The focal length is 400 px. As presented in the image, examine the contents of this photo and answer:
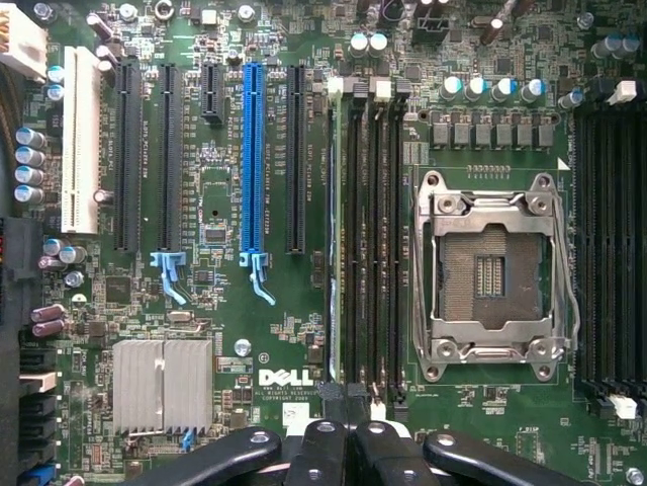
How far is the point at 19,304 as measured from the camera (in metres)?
0.180

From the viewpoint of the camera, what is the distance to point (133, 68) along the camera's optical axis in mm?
190

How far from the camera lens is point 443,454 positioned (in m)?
0.085

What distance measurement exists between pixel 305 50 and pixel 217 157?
0.070 metres

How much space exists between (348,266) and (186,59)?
13.2cm

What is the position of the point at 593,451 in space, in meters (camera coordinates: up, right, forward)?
(-0.103, 0.138, 0.200)

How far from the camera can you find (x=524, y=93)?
198mm

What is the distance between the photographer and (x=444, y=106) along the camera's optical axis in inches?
7.88

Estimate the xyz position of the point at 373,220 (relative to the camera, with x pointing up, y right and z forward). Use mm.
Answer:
(14, 25, 197)

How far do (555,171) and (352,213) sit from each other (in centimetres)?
10.6

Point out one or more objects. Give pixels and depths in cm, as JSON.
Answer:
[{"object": "processor socket", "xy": [489, 269], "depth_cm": 19.7}, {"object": "ram", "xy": [332, 254], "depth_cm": 19.6}, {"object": "finned silver heatsink", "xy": [161, 385], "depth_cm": 18.9}]

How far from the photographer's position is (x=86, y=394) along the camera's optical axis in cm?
19.5

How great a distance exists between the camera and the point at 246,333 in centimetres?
19.7

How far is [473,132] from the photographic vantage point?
198 mm

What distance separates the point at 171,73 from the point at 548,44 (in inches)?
7.49
